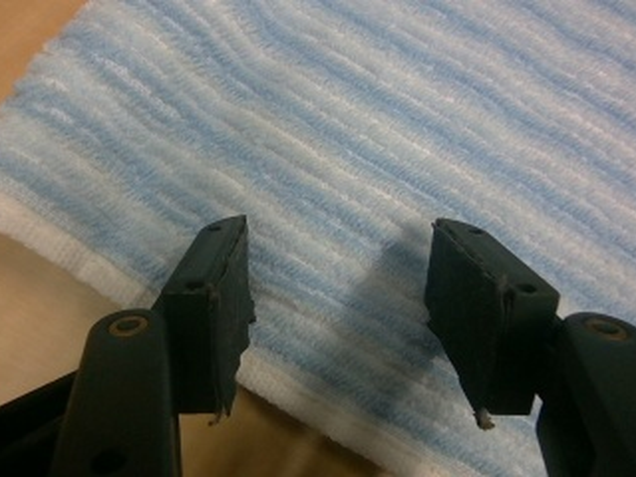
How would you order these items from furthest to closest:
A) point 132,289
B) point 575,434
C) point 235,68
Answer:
point 235,68 > point 132,289 > point 575,434

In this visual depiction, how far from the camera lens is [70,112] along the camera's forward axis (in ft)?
0.39

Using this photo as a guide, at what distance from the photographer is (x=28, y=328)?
0.10 meters

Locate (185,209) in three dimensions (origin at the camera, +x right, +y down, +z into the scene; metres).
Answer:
(-0.038, -0.008, 0.122)

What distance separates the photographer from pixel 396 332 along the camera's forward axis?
0.12m

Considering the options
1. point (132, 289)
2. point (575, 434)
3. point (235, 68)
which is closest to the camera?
point (575, 434)

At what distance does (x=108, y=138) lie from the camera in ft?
0.39

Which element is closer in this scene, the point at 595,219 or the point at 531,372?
the point at 531,372

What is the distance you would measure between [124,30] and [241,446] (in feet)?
0.40

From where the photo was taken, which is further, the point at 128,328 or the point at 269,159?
the point at 269,159

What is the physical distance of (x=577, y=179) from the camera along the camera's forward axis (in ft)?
0.47

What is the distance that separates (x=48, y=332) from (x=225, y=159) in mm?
65

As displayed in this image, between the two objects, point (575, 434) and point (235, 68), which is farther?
point (235, 68)

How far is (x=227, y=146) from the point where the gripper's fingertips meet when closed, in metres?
0.05

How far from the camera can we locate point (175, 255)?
0.384ft

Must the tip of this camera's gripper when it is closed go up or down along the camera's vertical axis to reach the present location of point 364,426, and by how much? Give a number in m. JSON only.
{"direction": "down", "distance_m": 0.043}

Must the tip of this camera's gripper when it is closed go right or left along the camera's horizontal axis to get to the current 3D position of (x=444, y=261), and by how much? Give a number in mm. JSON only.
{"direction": "right", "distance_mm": 22}

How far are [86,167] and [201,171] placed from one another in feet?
0.10

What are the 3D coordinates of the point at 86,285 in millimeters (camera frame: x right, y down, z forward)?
(-60, 12, 109)

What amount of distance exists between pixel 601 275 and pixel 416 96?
0.08m

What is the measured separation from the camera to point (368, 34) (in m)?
0.14

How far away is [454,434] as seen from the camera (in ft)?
0.38

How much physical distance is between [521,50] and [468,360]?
0.12 metres

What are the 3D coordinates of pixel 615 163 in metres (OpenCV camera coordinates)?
(0.099, -0.025, 0.148)

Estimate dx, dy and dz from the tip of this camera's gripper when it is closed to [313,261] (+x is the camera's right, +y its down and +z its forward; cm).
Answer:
(-0.6, -0.1, 0.9)

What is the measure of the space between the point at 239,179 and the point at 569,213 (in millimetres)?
105

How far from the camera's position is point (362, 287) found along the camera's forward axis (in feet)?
0.41
